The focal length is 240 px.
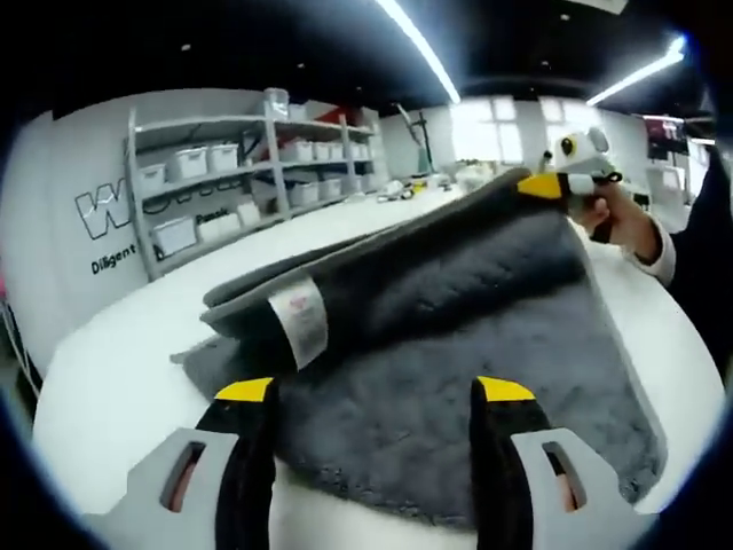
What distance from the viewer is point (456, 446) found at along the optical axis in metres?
0.091

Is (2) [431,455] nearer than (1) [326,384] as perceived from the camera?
Yes

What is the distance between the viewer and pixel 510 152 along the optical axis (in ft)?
13.892

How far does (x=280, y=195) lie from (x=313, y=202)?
0.642 metres

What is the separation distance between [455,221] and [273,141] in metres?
2.585

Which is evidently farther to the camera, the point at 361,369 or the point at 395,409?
the point at 361,369

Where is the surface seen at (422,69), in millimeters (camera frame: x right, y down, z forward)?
(873, -3518, 2992)

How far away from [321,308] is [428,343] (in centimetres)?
7.8

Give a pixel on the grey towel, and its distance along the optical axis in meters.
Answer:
[458,378], 0.133 meters

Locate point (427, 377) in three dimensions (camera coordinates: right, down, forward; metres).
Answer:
(0.035, 0.063, 0.139)

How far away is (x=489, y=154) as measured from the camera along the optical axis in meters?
4.484

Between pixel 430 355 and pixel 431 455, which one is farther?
pixel 430 355

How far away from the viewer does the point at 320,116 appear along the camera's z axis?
365.7 cm

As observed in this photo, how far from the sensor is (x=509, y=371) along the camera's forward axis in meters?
0.127

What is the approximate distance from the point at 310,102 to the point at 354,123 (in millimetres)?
1106

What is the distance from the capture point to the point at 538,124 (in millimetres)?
3593

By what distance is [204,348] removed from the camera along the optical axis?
19.1cm

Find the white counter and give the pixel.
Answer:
[115,367]

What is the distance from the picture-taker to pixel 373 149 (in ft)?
14.751
